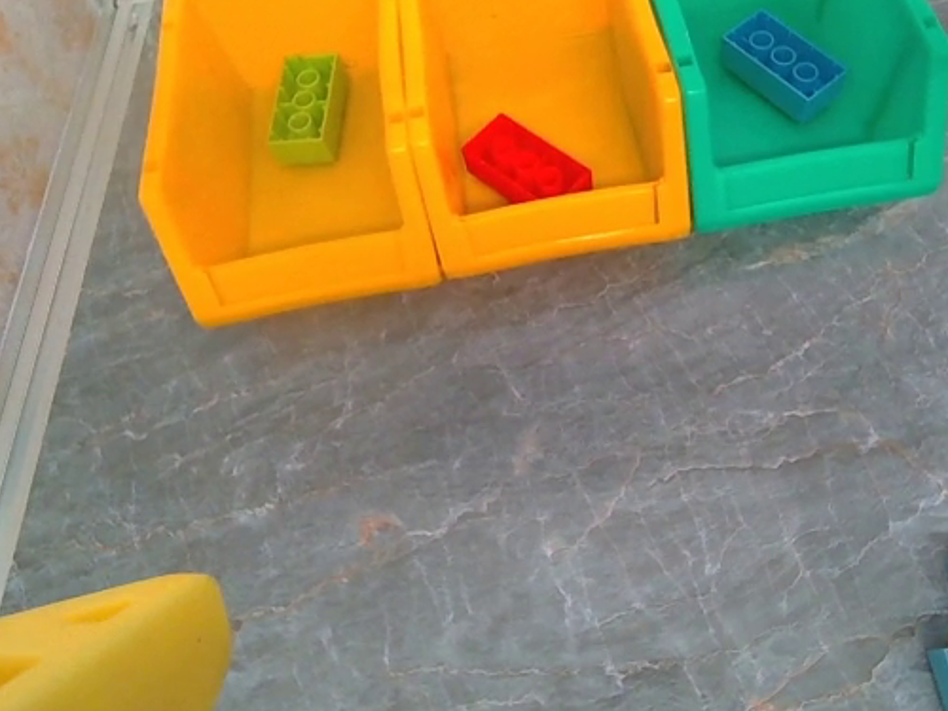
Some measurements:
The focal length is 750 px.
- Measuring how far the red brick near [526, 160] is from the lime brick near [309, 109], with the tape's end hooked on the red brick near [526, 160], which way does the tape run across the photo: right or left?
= left
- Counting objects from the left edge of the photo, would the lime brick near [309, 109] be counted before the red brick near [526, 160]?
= yes
